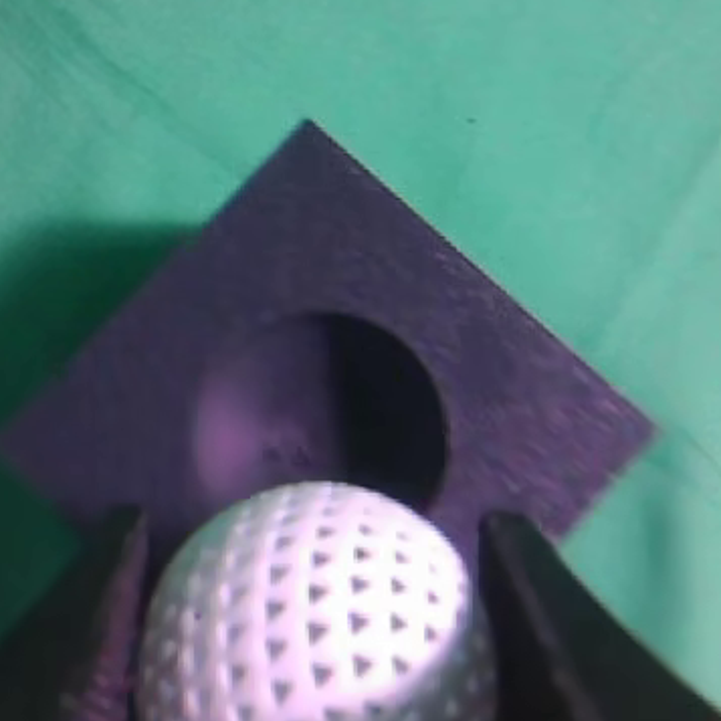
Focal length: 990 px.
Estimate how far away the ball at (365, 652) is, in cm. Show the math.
Real size ≈ 3.4 cm
Endpoints: (142, 652), (489, 652)
Size in the image = 489 - 142 = 347 px
Distance = focal length * real size / size in the image = 990 * 3.4 / 347 = 9.7 cm
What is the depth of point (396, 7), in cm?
27.2
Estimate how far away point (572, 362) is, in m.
0.169
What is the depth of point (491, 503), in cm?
16.5
